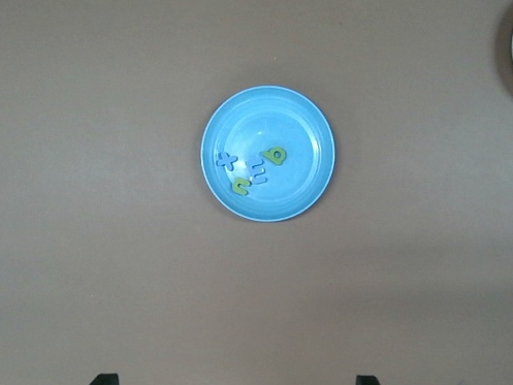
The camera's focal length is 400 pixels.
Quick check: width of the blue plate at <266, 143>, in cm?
19.8 centimeters.
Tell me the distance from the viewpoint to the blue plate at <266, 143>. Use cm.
61.1 centimeters.
